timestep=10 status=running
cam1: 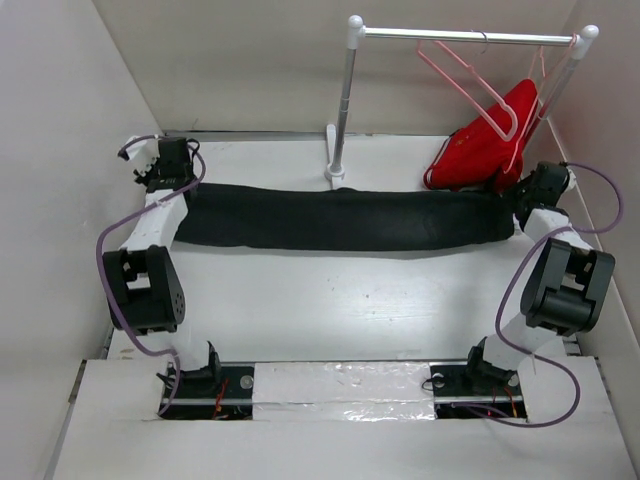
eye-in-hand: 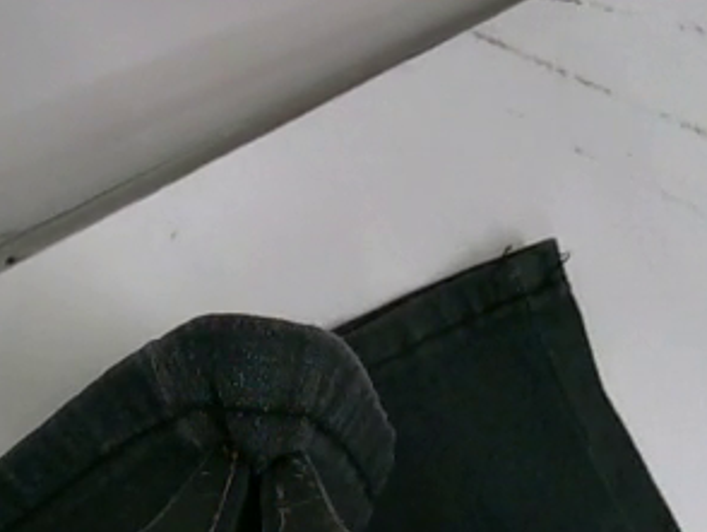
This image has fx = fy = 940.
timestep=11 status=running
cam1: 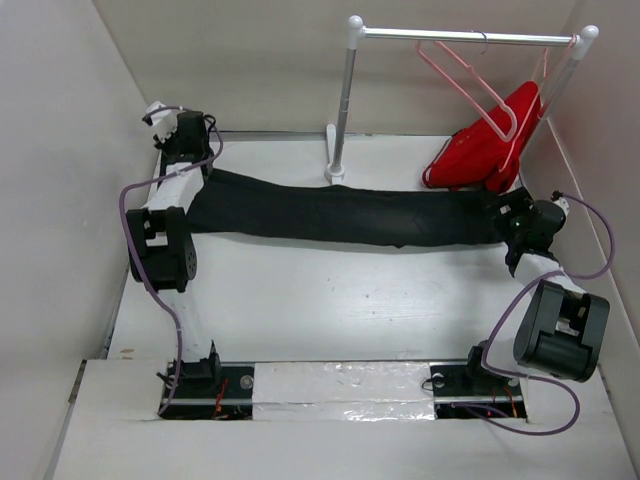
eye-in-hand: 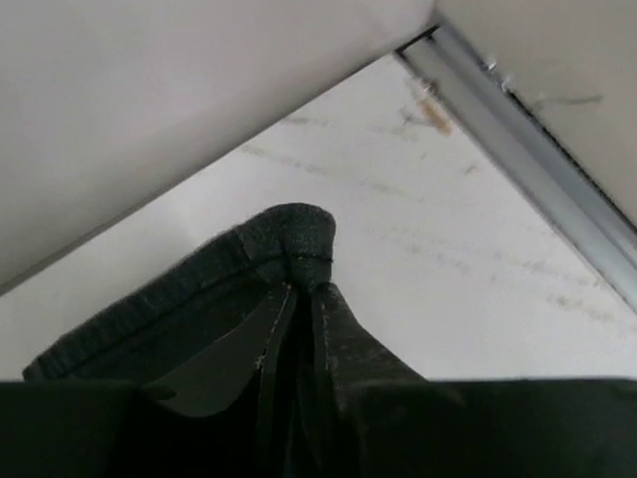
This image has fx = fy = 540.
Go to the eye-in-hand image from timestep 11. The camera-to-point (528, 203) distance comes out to 13.6 inches.
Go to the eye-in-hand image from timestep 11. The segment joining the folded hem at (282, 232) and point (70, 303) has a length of 8.0 inches.
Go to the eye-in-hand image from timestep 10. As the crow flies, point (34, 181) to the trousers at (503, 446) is 7.0 inches.
